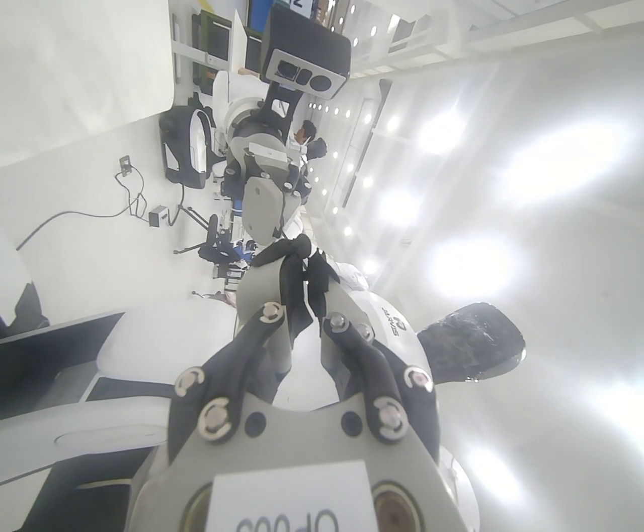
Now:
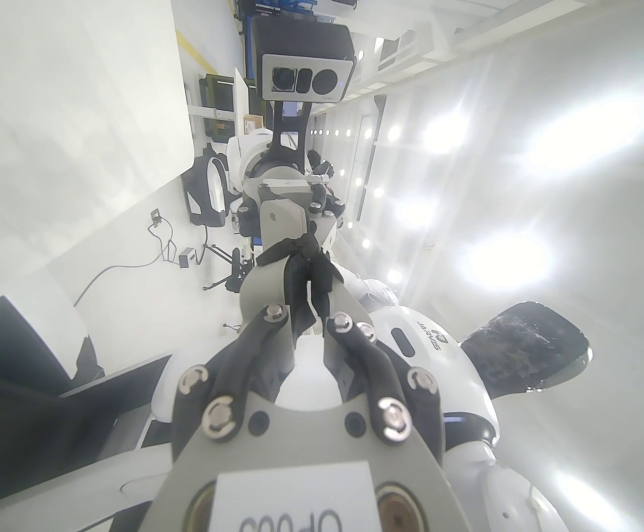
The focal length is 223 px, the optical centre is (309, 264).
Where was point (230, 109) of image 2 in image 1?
[224, 57]
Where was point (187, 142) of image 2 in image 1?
[169, 78]
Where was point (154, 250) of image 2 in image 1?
[120, 201]
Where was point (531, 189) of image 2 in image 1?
[506, 203]
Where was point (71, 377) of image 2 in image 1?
[8, 323]
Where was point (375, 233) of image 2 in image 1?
[357, 222]
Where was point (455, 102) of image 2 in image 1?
[455, 103]
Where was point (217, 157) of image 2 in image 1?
[203, 111]
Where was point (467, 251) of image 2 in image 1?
[439, 252]
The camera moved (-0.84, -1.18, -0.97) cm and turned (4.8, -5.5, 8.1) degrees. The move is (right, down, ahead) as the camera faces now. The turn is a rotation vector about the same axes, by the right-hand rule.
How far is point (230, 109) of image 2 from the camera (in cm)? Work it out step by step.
In image 1: (224, 57)
Lens distortion: small
Corrected for the turn = (224, 57) rotated by (-4.8, 5.5, -8.1) degrees = (228, 106)
Parallax in y = 106 - 109 = -3 px, too small to triangulate
Estimated depth: about 276.2 cm
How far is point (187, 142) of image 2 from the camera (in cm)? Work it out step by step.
In image 1: (169, 78)
Lens distortion: small
Corrected for the turn = (169, 78) rotated by (-4.8, 5.5, -8.1) degrees = (184, 134)
Parallax in y = 134 - 142 = -8 px, too small to triangulate
Estimated depth: about 57.0 cm
